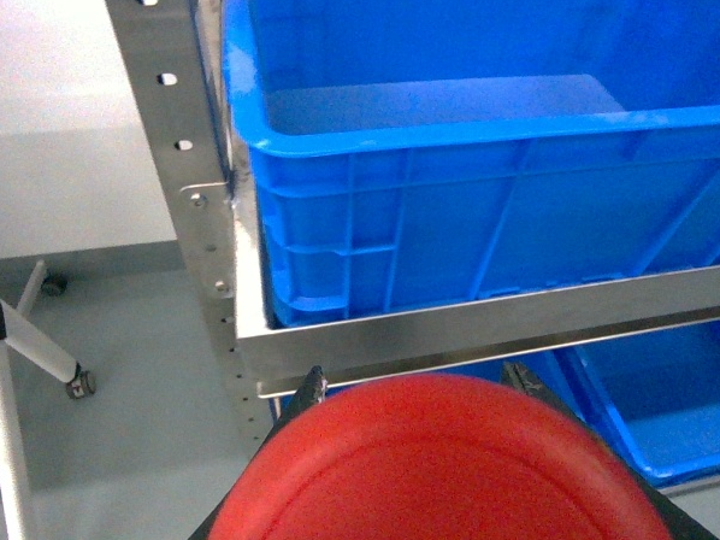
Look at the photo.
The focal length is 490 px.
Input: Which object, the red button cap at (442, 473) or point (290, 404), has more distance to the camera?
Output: point (290, 404)
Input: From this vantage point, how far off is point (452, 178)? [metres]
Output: 0.252 metres
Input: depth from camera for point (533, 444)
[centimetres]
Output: 7.8 centimetres
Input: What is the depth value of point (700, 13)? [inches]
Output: 17.5 inches
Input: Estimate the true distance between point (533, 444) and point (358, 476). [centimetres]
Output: 3.0 centimetres
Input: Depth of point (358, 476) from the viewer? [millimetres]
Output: 69 millimetres
